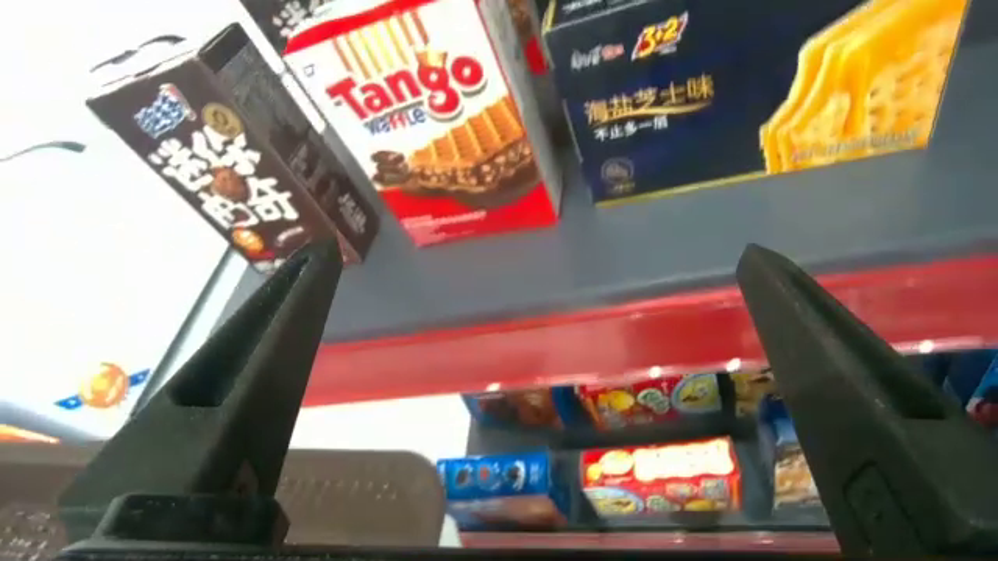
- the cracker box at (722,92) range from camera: 23.3 centimetres.
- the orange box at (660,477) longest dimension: 15.2 centimetres.
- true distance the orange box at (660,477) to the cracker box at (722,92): 39.6 centimetres.
